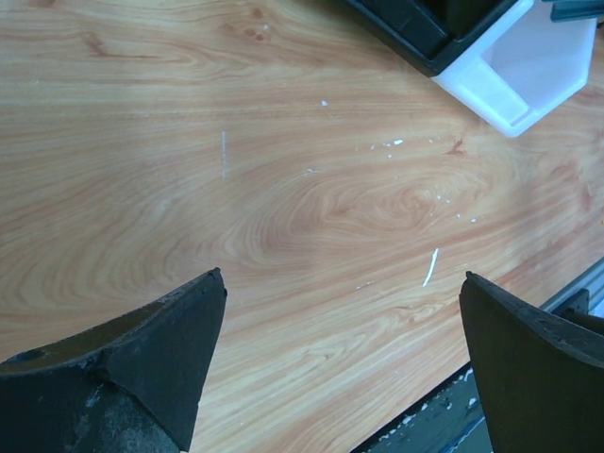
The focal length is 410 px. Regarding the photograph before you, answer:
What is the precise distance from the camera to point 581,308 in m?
0.561

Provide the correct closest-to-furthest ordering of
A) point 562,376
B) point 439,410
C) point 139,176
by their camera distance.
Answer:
point 562,376
point 139,176
point 439,410

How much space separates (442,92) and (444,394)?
0.262 meters

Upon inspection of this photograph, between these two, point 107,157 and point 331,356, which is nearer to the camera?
point 107,157

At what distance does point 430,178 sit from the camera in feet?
1.011

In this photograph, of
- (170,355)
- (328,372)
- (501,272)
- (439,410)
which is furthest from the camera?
(501,272)

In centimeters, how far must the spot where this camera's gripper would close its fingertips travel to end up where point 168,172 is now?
9.5

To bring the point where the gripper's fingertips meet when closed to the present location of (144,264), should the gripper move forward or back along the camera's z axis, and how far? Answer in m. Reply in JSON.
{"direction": "forward", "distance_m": 0.039}

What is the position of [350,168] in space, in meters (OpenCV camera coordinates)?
(0.031, -0.036, 0.255)

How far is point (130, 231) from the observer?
182 millimetres

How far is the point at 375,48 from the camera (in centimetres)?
25.8

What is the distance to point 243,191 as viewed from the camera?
0.696 ft

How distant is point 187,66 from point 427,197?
0.646 ft

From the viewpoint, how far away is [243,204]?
8.40 inches

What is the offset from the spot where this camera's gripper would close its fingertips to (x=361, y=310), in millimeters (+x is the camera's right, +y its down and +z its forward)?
(26, 39, 127)

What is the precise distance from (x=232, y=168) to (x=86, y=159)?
0.063 meters

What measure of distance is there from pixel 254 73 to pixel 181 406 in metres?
0.158

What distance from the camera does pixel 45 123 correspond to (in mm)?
161

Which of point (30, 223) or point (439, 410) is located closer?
point (30, 223)

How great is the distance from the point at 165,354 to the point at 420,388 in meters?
0.283

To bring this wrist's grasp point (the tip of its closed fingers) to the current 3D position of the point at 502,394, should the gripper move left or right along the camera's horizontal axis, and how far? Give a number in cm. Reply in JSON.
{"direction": "right", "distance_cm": 3.8}

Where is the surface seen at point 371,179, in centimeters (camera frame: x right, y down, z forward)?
(4.6, -3.1, 26.9)

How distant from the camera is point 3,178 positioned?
15.5 cm

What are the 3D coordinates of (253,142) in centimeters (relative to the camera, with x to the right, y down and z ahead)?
(-2.4, -4.3, 21.3)

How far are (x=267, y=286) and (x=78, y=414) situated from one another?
15.7 centimetres

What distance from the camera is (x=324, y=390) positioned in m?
0.262

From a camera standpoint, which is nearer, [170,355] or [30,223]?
[170,355]
